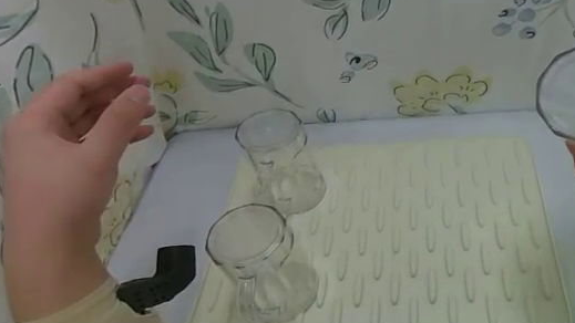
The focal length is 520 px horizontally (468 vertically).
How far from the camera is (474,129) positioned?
2.293 feet

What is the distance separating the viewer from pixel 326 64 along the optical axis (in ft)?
2.253

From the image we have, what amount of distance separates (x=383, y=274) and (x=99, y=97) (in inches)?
13.55

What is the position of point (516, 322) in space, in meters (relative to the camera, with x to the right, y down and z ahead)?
(0.228, 0.184, 0.500)

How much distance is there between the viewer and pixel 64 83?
43.0 centimetres

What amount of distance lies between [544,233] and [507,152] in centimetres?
14.2

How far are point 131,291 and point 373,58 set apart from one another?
1.325 feet

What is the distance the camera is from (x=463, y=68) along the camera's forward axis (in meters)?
0.644

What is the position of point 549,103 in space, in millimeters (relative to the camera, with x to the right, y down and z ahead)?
(178, -44, 327)

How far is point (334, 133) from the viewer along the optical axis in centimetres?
76.3

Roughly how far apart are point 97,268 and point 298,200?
0.288 meters

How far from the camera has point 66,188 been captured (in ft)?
1.250

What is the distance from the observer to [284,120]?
1.972 ft

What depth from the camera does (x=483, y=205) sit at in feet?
1.980

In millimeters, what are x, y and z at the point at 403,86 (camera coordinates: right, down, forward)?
(157, -115, 697)

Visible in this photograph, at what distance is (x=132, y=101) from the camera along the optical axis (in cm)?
39.8
